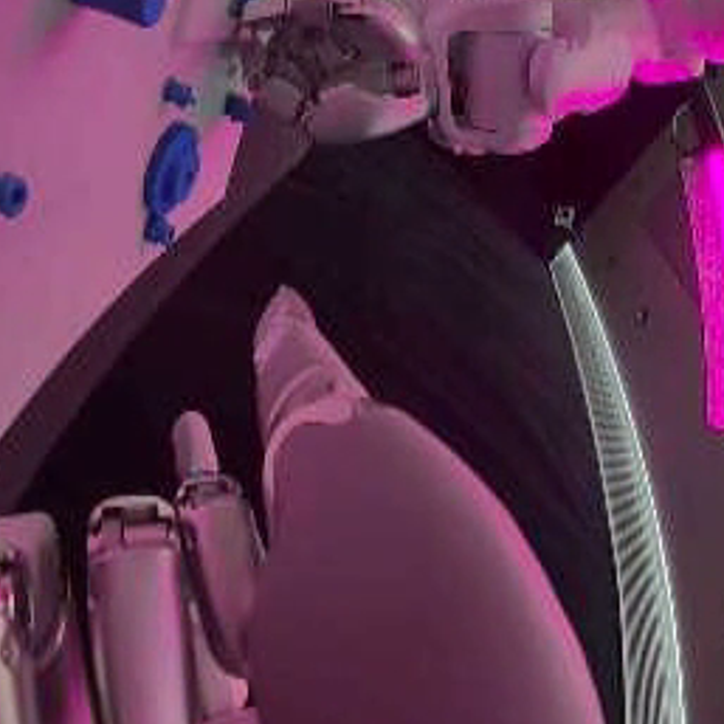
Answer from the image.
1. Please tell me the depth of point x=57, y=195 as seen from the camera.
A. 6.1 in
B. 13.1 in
A.
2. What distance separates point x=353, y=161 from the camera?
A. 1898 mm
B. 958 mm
A.
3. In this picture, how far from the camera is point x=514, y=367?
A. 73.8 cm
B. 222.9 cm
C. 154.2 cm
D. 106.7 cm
C.
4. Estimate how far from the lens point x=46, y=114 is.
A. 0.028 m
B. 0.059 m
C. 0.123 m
C.
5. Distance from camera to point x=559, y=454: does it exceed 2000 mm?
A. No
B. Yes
A.
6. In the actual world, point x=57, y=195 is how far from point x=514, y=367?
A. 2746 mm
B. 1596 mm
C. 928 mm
B.
